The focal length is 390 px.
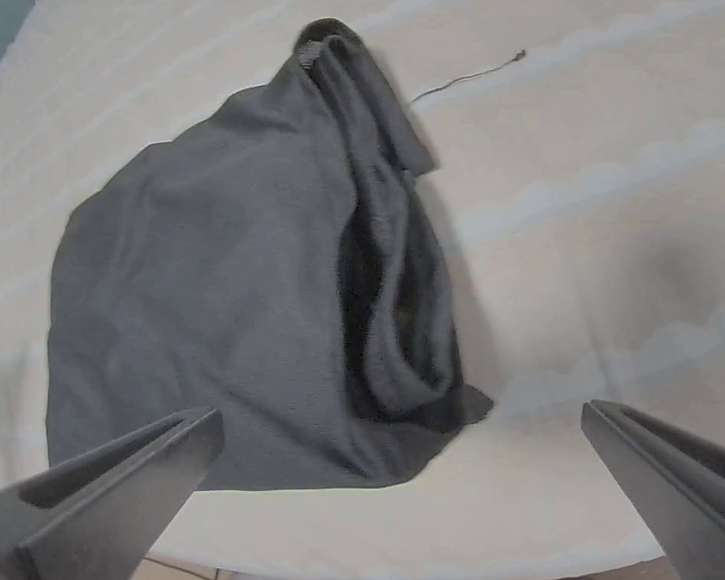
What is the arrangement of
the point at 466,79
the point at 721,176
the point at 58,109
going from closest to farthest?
1. the point at 721,176
2. the point at 466,79
3. the point at 58,109

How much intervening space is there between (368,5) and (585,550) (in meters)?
0.33

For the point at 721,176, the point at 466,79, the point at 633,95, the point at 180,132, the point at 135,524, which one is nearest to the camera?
the point at 135,524

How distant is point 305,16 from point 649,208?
0.26 m

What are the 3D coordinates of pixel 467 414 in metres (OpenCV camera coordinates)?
(0.041, 0.051, 0.155)

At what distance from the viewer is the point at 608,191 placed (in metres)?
0.15

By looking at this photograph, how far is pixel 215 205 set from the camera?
209 millimetres

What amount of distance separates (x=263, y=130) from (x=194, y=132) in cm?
6.1

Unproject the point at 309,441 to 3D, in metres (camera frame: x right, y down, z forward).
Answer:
(-0.023, 0.066, 0.169)

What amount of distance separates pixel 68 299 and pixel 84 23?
54.3 centimetres

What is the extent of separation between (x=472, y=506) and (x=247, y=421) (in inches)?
4.11

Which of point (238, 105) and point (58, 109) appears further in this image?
point (58, 109)

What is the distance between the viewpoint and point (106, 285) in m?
0.25

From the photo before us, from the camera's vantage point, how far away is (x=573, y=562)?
0.14 m

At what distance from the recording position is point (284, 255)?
183 millimetres

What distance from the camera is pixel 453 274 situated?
17.3 cm

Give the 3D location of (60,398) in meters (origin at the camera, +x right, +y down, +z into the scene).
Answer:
(-0.228, 0.090, 0.261)

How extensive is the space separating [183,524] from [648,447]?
9.69 inches

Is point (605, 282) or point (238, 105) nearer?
point (605, 282)

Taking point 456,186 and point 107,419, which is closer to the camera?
point 456,186

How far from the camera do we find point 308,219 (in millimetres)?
183

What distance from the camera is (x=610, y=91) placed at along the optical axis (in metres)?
0.15

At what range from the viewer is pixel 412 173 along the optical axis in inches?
7.22
